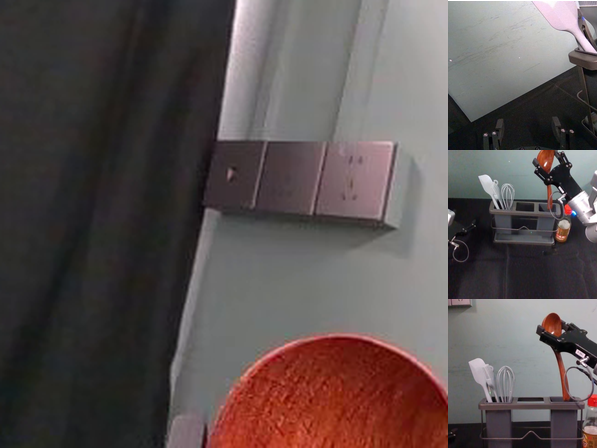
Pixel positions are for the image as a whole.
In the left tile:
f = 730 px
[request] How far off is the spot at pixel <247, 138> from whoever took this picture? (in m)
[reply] 0.915 m
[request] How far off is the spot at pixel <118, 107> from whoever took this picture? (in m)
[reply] 0.878 m
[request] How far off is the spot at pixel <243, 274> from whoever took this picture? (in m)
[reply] 0.888 m
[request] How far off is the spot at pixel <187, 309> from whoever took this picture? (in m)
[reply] 0.920 m
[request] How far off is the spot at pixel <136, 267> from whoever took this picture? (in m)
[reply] 0.890 m
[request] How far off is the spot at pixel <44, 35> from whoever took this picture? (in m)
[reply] 0.824 m
